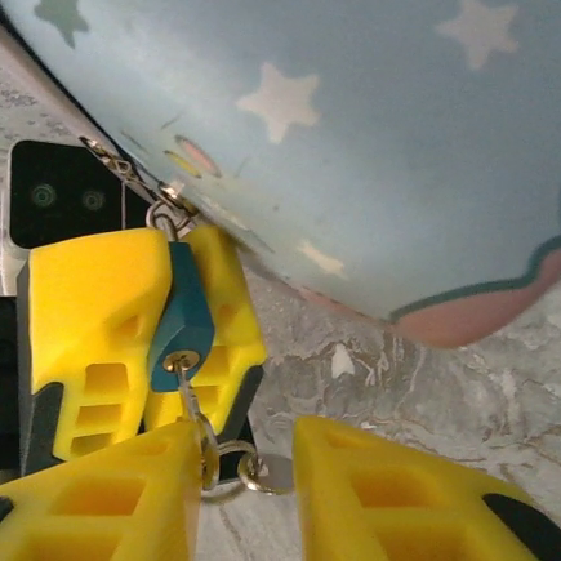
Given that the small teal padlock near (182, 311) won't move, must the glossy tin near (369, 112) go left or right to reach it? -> left
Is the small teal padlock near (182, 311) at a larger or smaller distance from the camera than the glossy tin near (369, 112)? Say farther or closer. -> farther
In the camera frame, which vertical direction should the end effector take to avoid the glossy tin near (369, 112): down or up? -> down
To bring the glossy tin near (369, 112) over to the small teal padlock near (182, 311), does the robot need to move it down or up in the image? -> down
